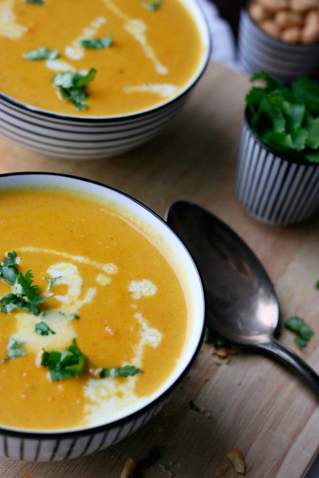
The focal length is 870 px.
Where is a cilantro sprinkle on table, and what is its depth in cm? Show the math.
Pixel: (299, 330)
Opposite edges: (291, 317), (307, 343)
Apparent size = sqrt((307 - 291)^2 + (343 - 317)^2) = 31 px
Physical size: about 1.5 cm
Distance from the camera = focal length * physical size / apparent size = 870 * 1.5 / 31 = 42.1 cm
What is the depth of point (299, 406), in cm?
39.5
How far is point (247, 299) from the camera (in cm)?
42.0
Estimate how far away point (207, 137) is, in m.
0.501
